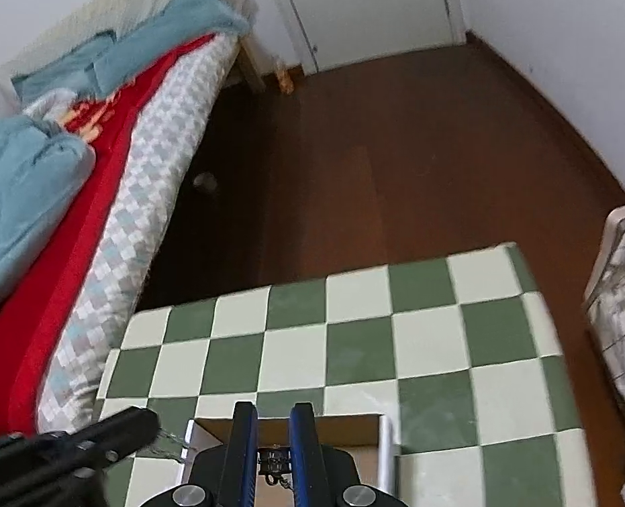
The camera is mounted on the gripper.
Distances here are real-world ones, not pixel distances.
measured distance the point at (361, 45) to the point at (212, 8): 2.6 ft
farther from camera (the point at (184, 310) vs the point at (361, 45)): the point at (361, 45)
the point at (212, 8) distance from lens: 5.1 ft
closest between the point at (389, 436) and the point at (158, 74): the point at (389, 436)
